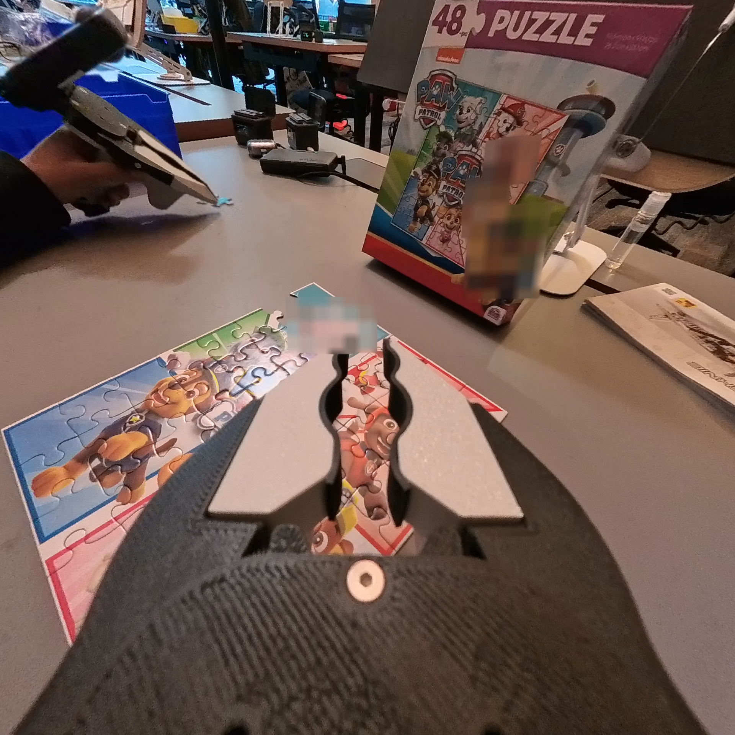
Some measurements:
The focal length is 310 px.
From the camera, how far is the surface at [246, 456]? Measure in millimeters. 75 millimeters
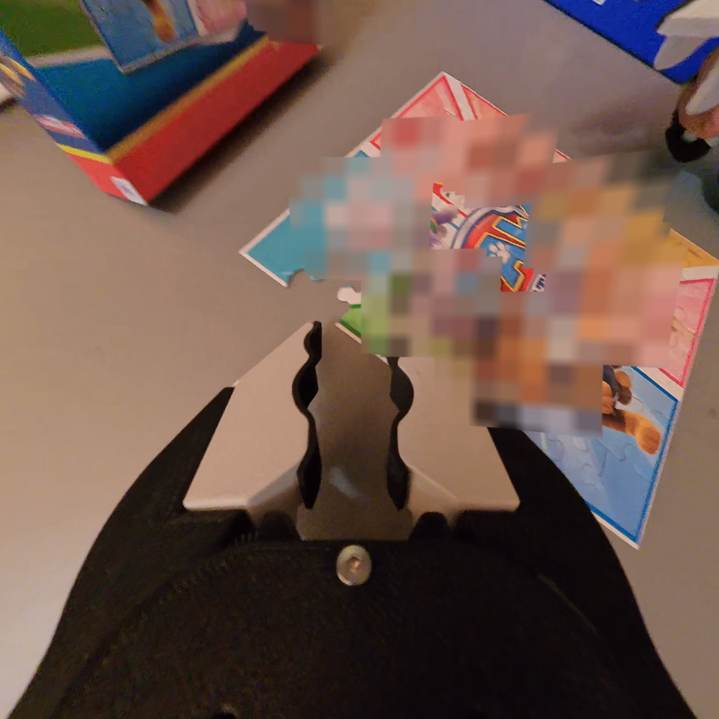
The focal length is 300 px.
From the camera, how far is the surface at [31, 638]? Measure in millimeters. 109 millimeters
